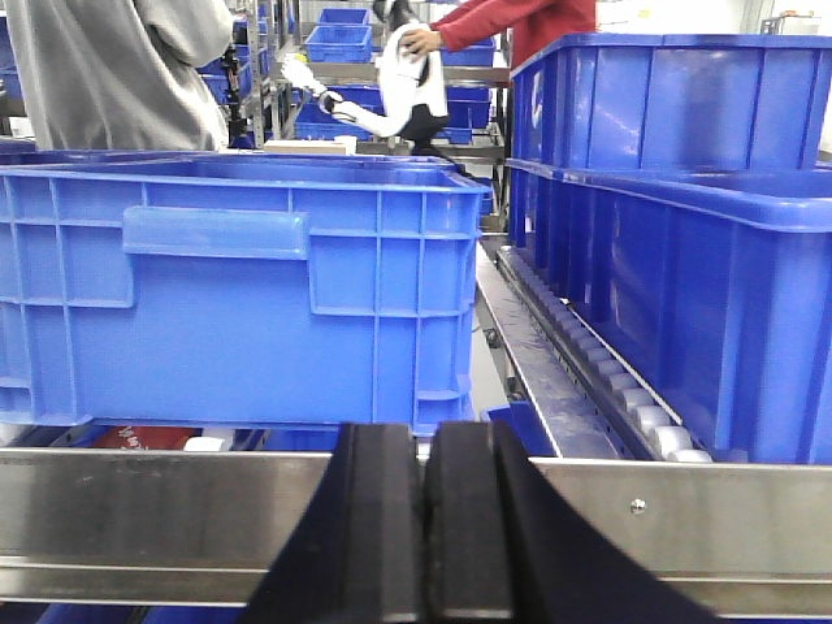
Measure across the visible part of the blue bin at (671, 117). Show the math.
Real size ≈ 15.6 cm
Opposite edges: (671, 168), (672, 35)
Size in the image = √((672 − 671)² + (168 − 35)²) = 133 px
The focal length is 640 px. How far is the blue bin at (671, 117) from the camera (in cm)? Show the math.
Distance from the camera = focal length × real size / size in the image = 640 × 15.6 / 133 = 75.1 cm
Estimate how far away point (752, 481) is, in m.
0.358
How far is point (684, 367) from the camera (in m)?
0.454
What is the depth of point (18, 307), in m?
0.404
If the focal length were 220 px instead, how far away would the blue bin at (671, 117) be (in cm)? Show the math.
Distance from the camera = focal length × real size / size in the image = 220 × 15.6 / 133 = 25.8 cm
